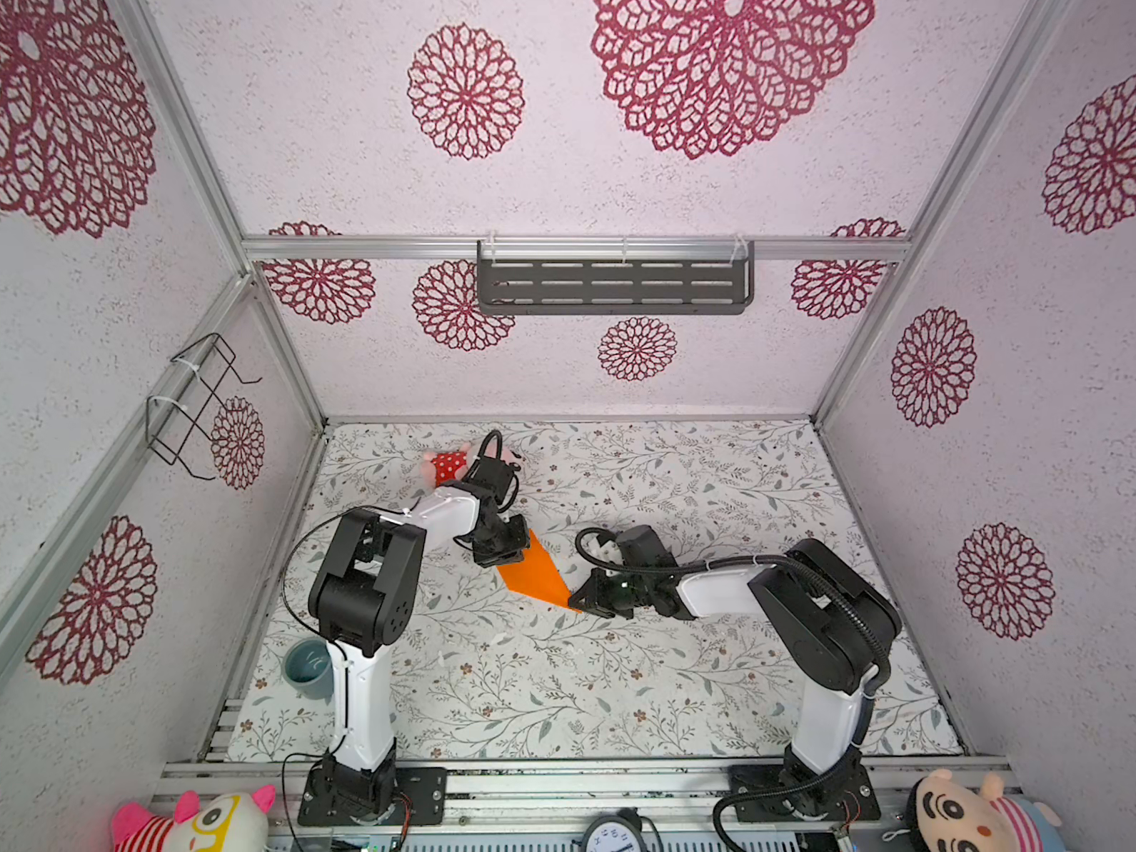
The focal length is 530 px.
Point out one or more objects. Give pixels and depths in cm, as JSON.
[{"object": "pink white plush toy", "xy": [227, 821], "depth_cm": 67.4}]
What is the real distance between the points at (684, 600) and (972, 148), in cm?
82.3
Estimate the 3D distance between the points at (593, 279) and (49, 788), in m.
1.022
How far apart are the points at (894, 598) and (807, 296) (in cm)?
60.6
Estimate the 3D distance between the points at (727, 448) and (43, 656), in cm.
117.1
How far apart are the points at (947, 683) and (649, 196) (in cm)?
96.8
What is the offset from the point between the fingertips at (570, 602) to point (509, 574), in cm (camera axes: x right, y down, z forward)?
-11.2, -4.2, 3.6
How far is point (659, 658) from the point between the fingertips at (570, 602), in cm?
17.6
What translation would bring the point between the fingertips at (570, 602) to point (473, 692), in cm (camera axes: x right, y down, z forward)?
-16.0, 12.1, -9.5
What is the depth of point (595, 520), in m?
1.067
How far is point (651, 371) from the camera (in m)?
1.198
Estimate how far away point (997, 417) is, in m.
0.795
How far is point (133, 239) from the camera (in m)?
0.721
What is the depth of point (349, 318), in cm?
107.8
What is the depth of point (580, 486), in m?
1.124
